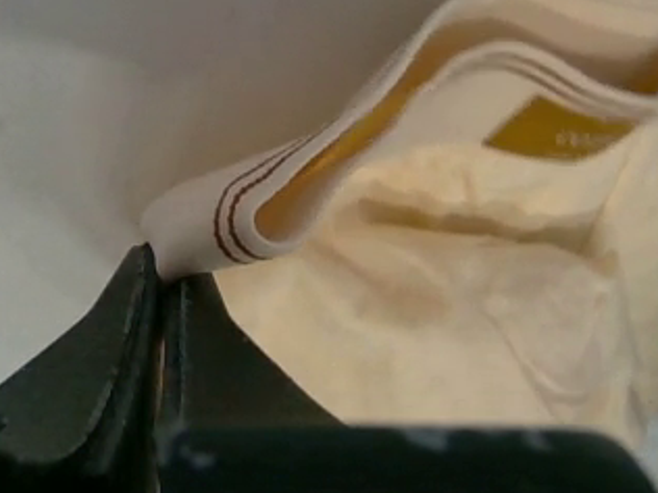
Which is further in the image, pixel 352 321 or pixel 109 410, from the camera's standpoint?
pixel 352 321

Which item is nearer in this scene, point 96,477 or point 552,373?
point 96,477

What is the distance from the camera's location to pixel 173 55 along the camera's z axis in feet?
0.579

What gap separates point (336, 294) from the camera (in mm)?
218

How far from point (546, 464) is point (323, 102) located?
0.174 meters

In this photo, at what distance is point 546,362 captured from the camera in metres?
0.277

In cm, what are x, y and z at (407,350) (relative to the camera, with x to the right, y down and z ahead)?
(2.1, 2.9, 24.2)

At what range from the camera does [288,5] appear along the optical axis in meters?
0.178

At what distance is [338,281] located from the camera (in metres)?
0.217

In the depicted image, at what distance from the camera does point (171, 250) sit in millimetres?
136

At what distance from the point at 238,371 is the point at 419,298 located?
149 millimetres

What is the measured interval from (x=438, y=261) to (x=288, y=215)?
79 mm

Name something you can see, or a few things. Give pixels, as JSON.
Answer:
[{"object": "cloth", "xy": [498, 283]}]

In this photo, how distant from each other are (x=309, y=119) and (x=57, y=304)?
0.085 m

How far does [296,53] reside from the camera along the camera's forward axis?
188 mm

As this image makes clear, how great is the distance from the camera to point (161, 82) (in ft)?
0.591

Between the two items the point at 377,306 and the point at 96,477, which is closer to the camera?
the point at 96,477

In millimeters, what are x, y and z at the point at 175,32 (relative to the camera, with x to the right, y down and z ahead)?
(-33, -47, 173)
